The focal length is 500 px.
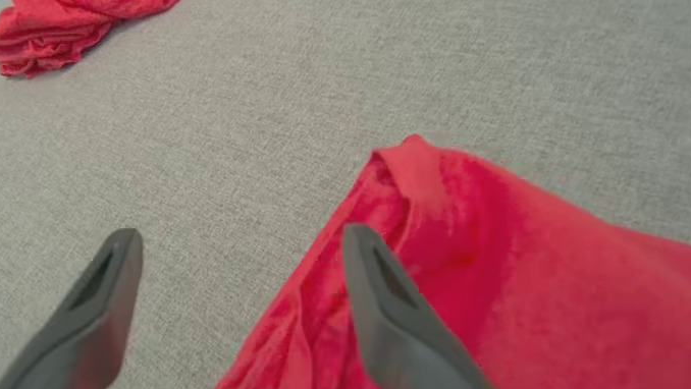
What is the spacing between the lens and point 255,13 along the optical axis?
31.8cm

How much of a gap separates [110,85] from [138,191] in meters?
0.113

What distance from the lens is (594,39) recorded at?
0.235m

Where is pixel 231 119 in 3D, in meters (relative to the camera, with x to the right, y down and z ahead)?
(-0.059, -0.040, 0.262)

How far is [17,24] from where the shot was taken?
1.054ft

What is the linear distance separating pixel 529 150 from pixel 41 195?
0.261 meters

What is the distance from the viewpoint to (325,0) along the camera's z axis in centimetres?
30.4

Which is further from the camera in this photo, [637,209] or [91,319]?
[637,209]

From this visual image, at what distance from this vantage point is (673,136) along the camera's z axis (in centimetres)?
20.0

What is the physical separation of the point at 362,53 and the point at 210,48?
0.336 feet

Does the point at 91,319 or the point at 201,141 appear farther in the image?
the point at 201,141

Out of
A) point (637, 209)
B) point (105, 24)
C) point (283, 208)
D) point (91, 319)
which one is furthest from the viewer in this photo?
point (105, 24)

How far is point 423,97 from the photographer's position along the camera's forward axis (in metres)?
0.238

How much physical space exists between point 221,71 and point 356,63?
0.081 meters

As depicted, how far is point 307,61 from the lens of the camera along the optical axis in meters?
0.273

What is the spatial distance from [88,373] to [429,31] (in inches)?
9.21

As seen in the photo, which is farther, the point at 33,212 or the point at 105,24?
the point at 105,24

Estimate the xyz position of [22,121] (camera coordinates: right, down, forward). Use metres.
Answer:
(-0.237, -0.055, 0.332)

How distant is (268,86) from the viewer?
27.0 cm

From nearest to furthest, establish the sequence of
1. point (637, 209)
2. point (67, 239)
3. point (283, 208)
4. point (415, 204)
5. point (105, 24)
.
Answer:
point (415, 204)
point (637, 209)
point (283, 208)
point (67, 239)
point (105, 24)

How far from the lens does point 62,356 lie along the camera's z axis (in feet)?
0.222

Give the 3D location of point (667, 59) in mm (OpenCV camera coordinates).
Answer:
(119, -51, 220)

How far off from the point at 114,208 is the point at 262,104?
9.7 centimetres
